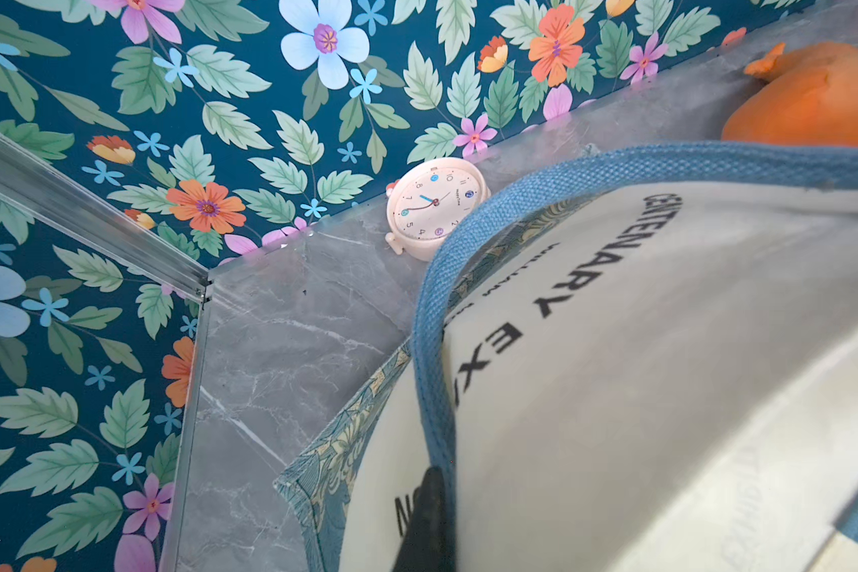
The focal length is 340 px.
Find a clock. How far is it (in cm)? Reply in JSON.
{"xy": [443, 190], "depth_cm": 41.9}
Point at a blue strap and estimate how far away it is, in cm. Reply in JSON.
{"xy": [557, 179], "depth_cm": 12.8}
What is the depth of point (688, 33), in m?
0.440
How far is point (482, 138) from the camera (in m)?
0.479
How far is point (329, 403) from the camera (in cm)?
36.6
